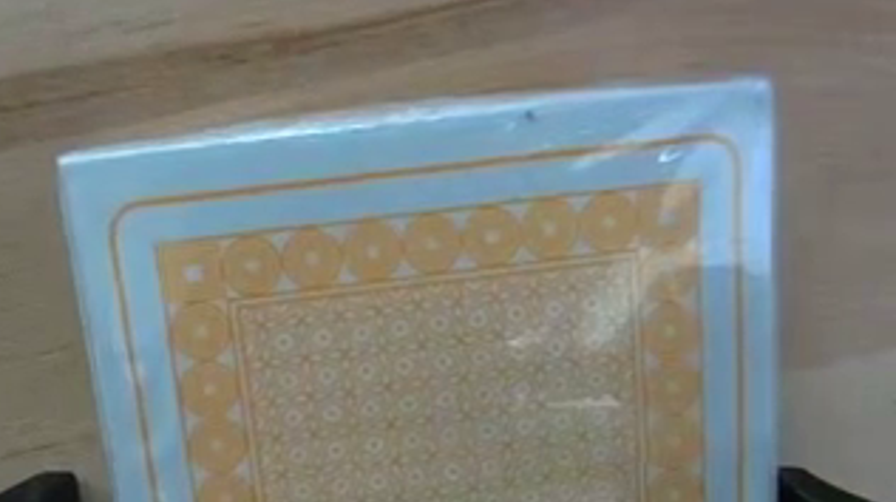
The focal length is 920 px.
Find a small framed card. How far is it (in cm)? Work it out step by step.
Pixel: (426, 299)
Opposite edges: (115, 471), (773, 463)
Span in pixels = √((773 − 115)² + (471 − 463)²) = 658 px
Physical span ≈ 6.4 cm
Depth = focal length × physical span ÷ span in pixels = 920 × 6.4 ÷ 658 = 8.9 cm
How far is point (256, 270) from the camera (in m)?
0.084
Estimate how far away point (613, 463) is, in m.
0.089
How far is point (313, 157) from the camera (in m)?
0.081
